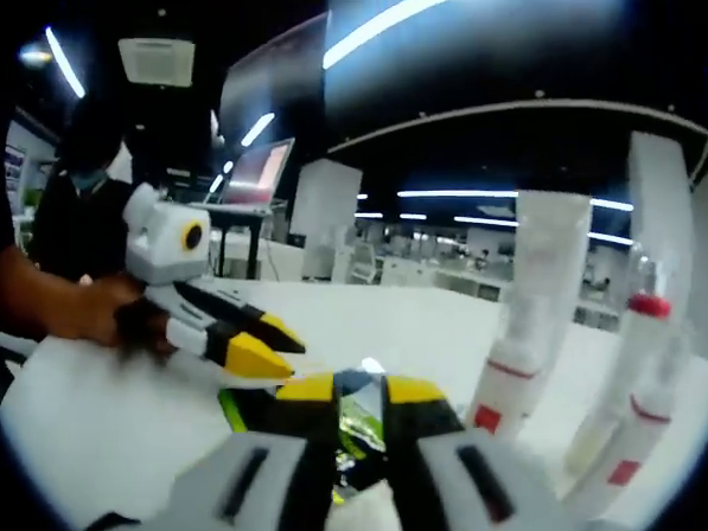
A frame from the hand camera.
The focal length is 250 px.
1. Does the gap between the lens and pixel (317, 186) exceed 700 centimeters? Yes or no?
no
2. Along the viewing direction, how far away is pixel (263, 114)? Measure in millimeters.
761
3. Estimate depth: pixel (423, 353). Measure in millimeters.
316
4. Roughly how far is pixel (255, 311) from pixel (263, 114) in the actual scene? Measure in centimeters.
84.9
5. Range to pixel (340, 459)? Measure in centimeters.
11.8
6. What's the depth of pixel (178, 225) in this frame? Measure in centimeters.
16.2
